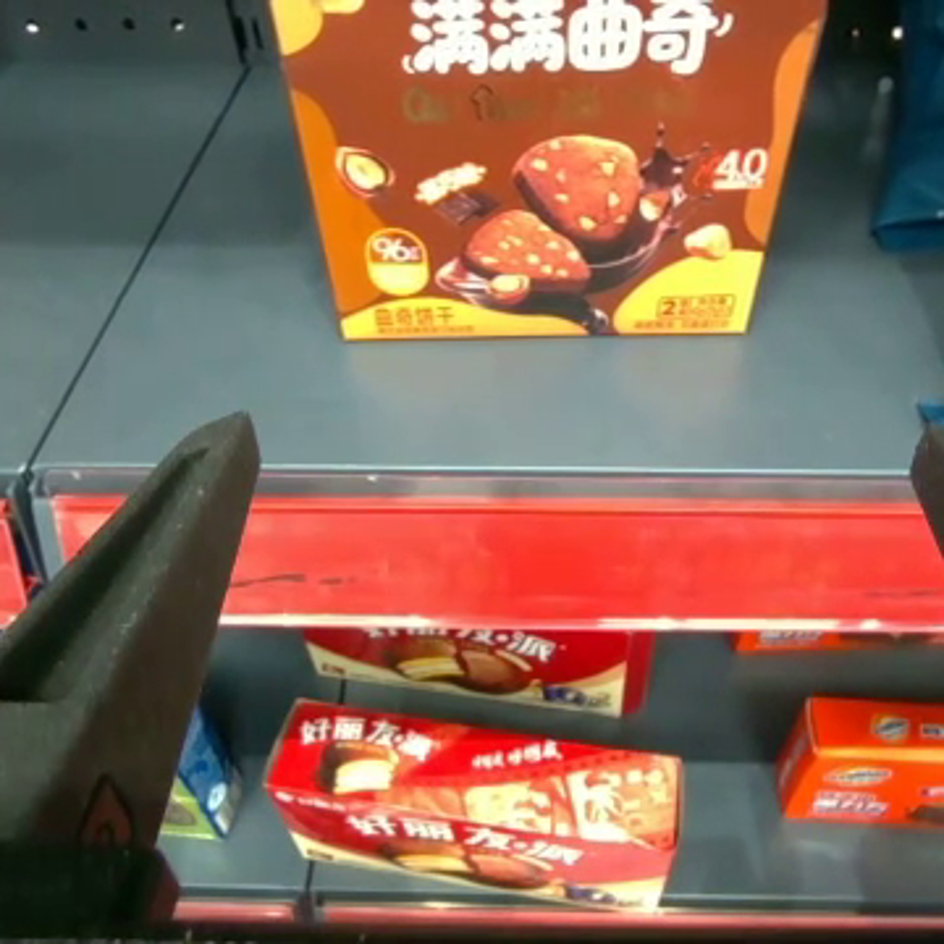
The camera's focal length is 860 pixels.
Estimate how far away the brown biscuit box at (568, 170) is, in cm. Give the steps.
Physical span ≈ 12.8 cm
Opposite edges: (308, 170), (785, 170)
Span in the image = 785 - 308 = 477 px
Depth = focal length * physical span / span in the image = 860 * 12.8 / 477 = 23.1 cm
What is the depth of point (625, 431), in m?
0.247
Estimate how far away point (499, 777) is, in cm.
48.9
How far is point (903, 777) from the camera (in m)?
0.528
